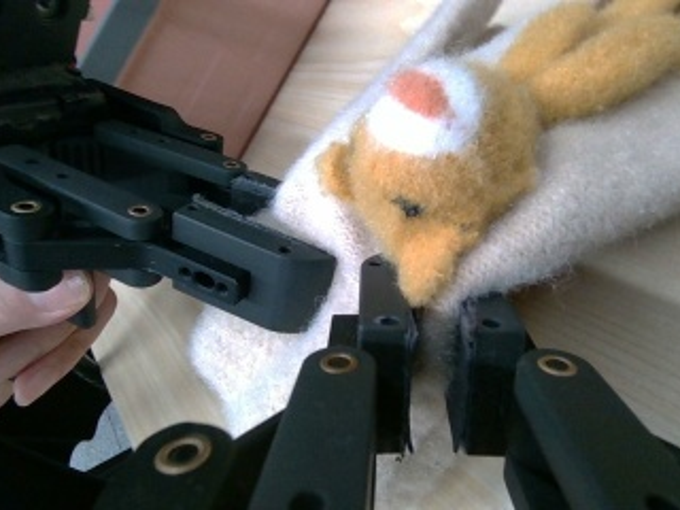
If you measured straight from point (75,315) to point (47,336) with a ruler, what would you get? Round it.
Roughly 4 centimetres.
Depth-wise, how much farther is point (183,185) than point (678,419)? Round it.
Roughly 6 centimetres.
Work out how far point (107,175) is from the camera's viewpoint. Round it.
Roughly 16 centimetres.
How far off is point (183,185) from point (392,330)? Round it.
Roughly 11 centimetres.
